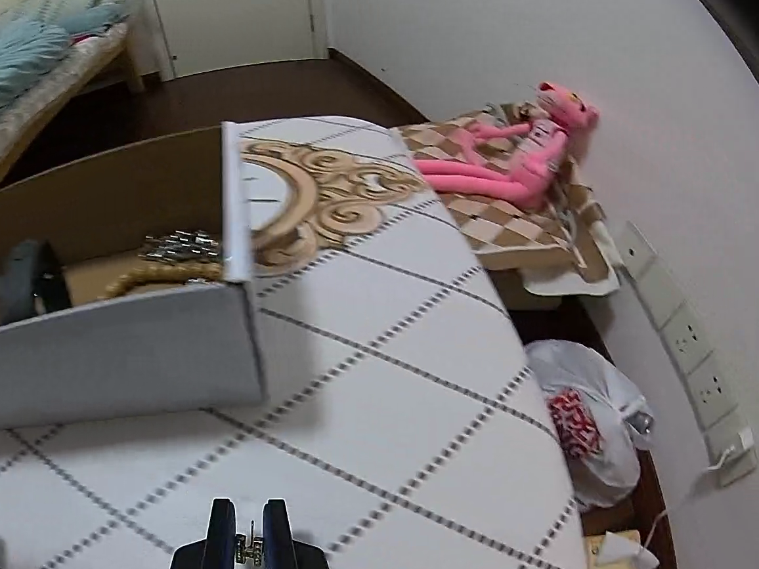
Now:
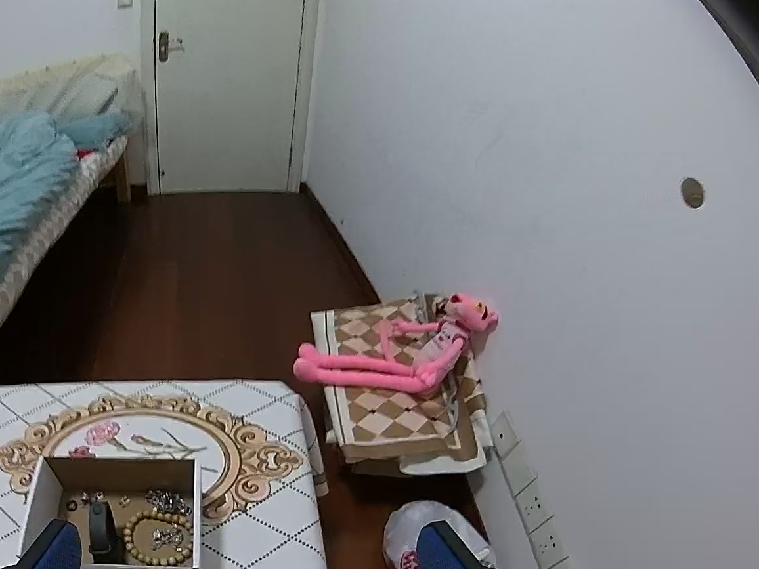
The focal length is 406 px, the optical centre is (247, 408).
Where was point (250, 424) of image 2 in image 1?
[324, 149]
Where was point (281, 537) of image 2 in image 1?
[428, 286]
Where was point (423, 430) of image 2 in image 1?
[541, 239]
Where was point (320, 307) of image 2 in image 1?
hidden
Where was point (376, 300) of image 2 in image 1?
hidden
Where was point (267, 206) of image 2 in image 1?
[296, 72]
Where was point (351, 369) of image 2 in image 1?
[436, 173]
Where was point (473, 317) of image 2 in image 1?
[570, 108]
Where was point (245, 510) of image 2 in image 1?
[343, 248]
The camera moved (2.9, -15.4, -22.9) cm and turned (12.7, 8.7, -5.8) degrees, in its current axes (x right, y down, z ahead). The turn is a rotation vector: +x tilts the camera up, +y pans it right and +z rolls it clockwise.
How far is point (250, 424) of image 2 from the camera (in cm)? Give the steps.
Match in image 1: (324, 149)
Lens distortion: too large to triangulate
Depth by eye ≈ 53.9 cm
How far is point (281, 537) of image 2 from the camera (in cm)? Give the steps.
Match in image 1: (428, 286)
Lens distortion: too large to triangulate
Depth by eye ≈ 43.7 cm
